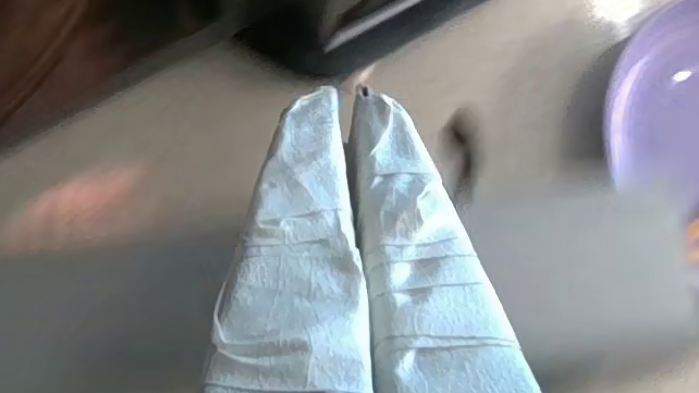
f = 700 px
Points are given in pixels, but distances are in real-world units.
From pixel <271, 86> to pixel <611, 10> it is 213 millimetres.
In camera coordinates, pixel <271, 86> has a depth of 407 millimetres.
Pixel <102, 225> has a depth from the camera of 383 millimetres.
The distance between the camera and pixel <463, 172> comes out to 416 millimetres.
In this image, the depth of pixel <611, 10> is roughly 441 millimetres.
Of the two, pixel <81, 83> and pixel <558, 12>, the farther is pixel <558, 12>.
